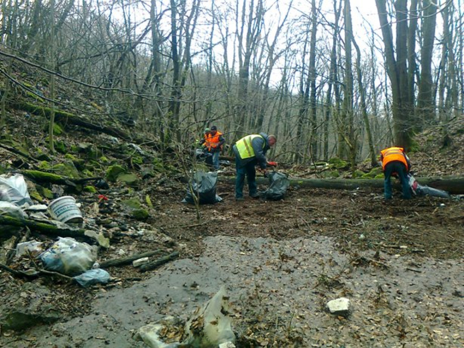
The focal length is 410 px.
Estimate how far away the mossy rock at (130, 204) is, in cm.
670.3
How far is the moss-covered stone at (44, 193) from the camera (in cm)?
625.8
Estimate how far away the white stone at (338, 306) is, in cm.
350.2
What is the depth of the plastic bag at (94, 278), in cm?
407.8
